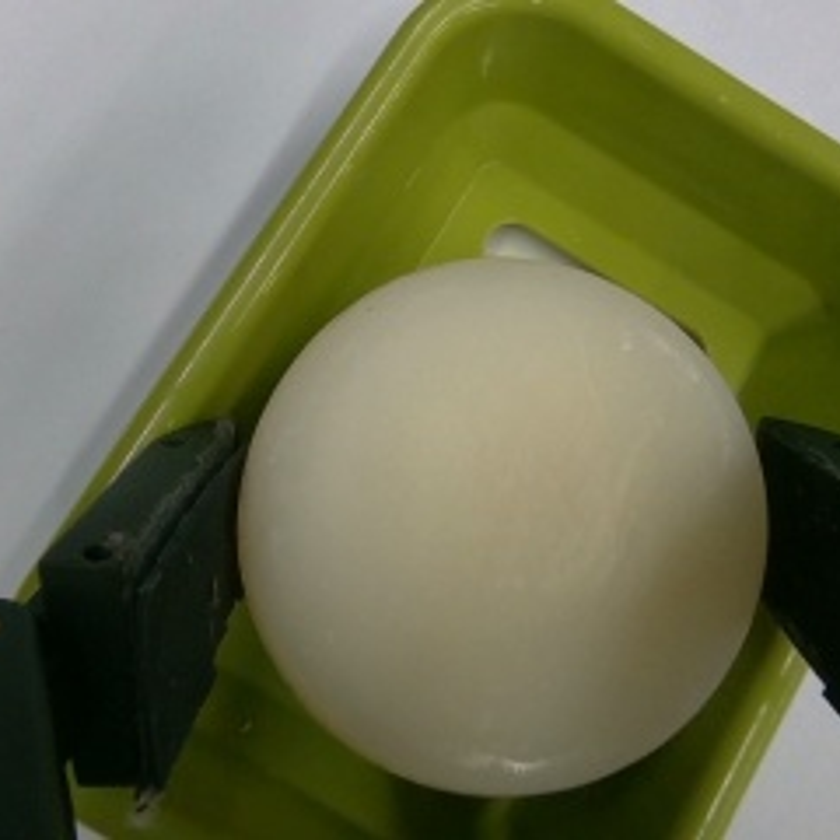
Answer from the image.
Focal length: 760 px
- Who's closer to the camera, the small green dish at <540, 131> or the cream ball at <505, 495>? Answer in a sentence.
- Weighing the small green dish at <540, 131> against the cream ball at <505, 495> for camera distance, the nearer is the cream ball.
